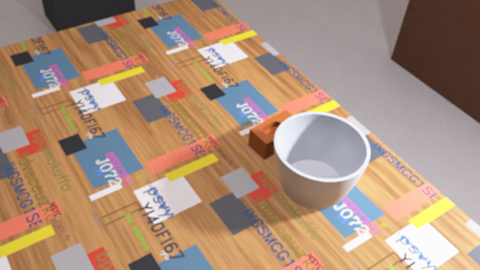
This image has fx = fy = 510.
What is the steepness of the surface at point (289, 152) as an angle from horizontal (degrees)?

74

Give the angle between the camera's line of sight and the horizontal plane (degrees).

45

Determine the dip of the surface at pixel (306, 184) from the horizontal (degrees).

83

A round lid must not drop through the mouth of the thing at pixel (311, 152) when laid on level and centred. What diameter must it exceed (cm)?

12.4

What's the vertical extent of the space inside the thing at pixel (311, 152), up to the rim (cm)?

8.0

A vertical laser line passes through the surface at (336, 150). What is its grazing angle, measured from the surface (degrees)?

16

